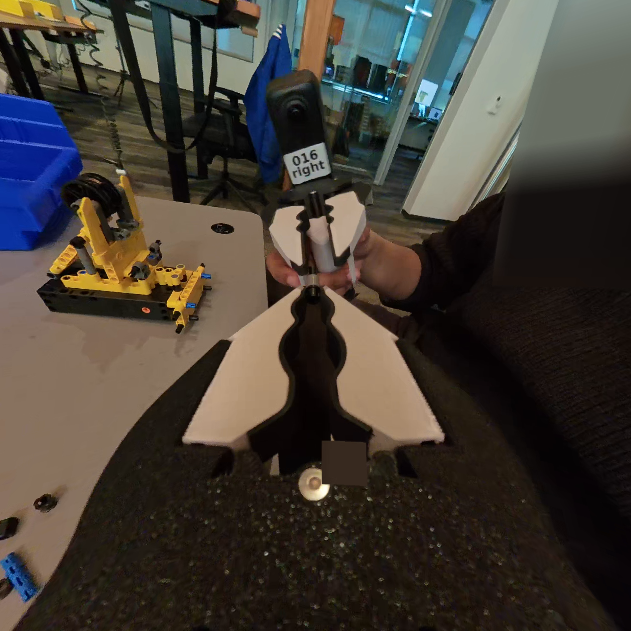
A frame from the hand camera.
Query: Which sits closer to the camera, the spot at pixel (77,369) or the spot at pixel (348,390), in this frame? Use a full sentence.
Result: Out of the spot at pixel (77,369) and the spot at pixel (348,390), closest to the camera is the spot at pixel (348,390).
Query: Of the spot at pixel (262,2) and the spot at pixel (28,255), which lies nearer to the camera? Use a full sentence.
Result: Looking at the spot at pixel (262,2) and the spot at pixel (28,255), what sits nearer the lens is the spot at pixel (28,255).
Query: Which of the spot at pixel (59,302) and the spot at pixel (620,449) is at the front, depth-wise? Use a full sentence.
Result: Comparing the spot at pixel (59,302) and the spot at pixel (620,449), the smaller distance from the camera belongs to the spot at pixel (620,449).
Query: Report the depth value at the spot at pixel (68,356). Use a full sentence.
Result: In this image, the depth of the spot at pixel (68,356) is roughly 8.5 in.
Query: What is the Euclidean distance between the spot at pixel (68,356) and the spot at pixel (77,369)? Use a full sentence.
Result: The direct distance between the spot at pixel (68,356) and the spot at pixel (77,369) works out to 0.7 in.
Query: What's the length of the vector from the spot at pixel (620,449) to the spot at pixel (28,255)? Use a full sentence.
Result: A string stretched from the spot at pixel (620,449) to the spot at pixel (28,255) would measure 21.5 in.
